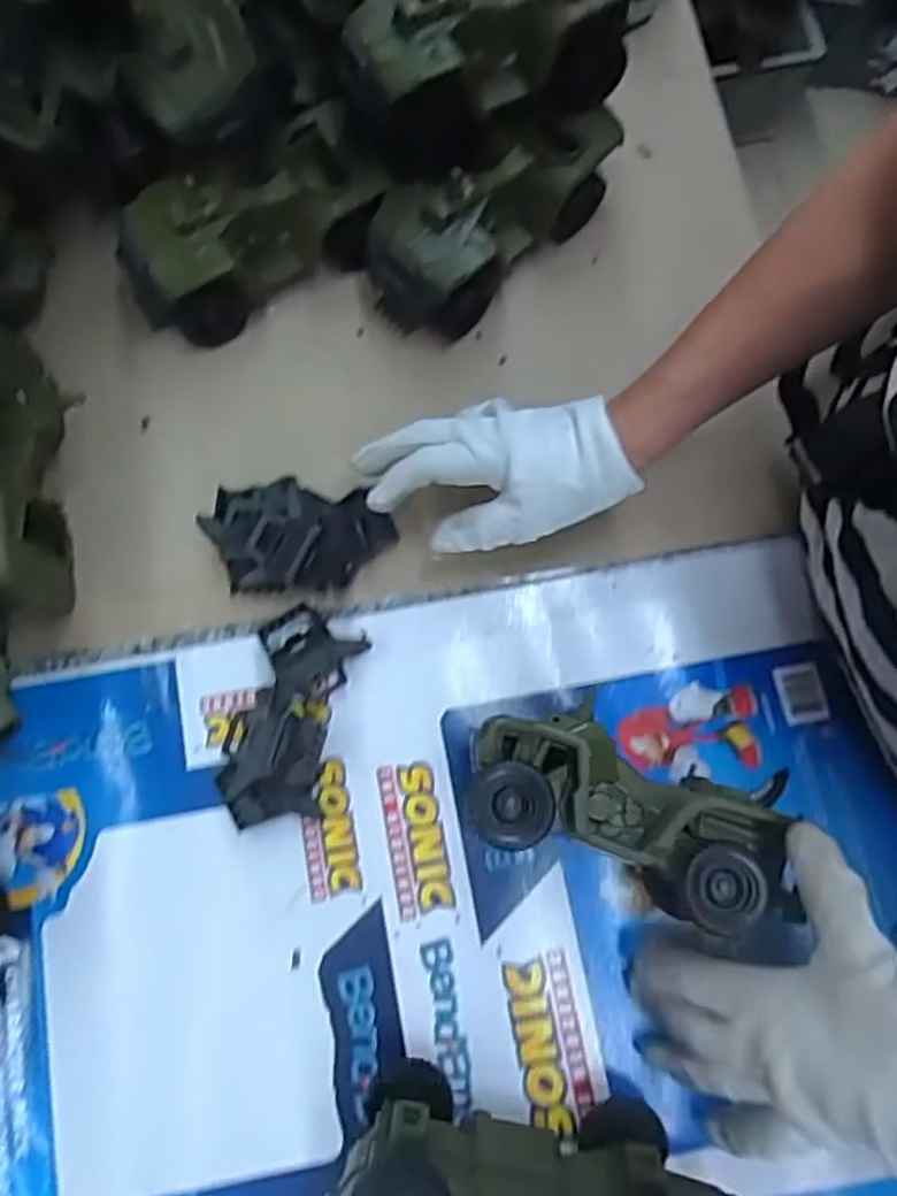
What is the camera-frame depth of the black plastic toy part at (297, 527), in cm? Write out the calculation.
Edges: (200, 530), (397, 530)
Real size parallel to the image plane ≈ 12.2 cm
Size in pixels = 397 − 200 = 197 px
Focal length ≈ 820 px
Distance = focal length × real size / size in pixels = 820 × 12.2 / 197 = 50.8 cm
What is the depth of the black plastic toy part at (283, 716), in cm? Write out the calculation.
Edges: (314, 608), (245, 829)
Real size parallel to the image plane ≈ 13.8 cm
Size in pixels = √((314 − 245)² + (829 − 608)²) = 232 px
Distance = focal length × real size / size in pixels = 820 × 13.8 / 232 = 48.8 cm
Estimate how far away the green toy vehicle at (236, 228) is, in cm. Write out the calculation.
Edges: (135, 300), (386, 174)
Real size parallel to the image plane ≈ 18.4 cm
Size in pixels = √((386 − 135)² + (300 − 174)²) = 281 px
Distance = focal length × real size / size in pixels = 820 × 18.4 / 281 = 53.7 cm
